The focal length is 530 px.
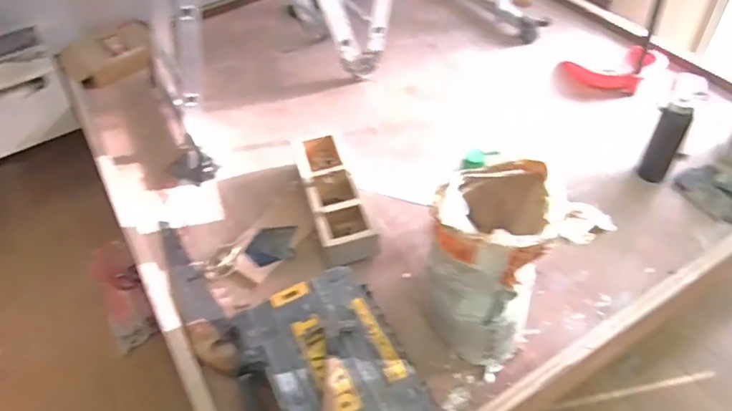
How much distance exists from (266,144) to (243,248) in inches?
18.95

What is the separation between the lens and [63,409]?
1560mm

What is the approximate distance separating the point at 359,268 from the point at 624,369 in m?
0.787

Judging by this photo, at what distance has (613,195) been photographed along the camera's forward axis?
1.452 metres

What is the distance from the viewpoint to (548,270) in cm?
132.5

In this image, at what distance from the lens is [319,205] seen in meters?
1.368

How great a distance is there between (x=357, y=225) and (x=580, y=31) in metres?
1.148

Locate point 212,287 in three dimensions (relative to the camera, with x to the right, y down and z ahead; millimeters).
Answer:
(-390, 208, 1348)

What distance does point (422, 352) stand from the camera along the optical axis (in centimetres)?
123.0

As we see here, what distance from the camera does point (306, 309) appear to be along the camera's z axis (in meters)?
1.159

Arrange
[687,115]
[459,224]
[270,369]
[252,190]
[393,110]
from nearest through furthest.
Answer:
[459,224] < [270,369] < [687,115] < [252,190] < [393,110]

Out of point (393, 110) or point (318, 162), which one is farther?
point (393, 110)

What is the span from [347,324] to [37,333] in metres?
1.252

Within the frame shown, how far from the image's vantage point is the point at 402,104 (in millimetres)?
1828

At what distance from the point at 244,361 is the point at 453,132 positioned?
1028 mm

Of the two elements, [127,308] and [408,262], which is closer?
[408,262]

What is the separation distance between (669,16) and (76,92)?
2.280m

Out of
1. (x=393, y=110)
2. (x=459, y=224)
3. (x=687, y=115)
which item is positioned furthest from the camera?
(x=393, y=110)

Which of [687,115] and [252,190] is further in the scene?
[252,190]

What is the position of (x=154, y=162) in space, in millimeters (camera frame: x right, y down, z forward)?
(-702, -144, 1763)

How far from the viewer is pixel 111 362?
163.7 cm

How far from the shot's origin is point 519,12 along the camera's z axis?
1.976m

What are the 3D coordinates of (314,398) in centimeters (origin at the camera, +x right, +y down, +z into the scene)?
(-9.9, 36.6, 100.9)
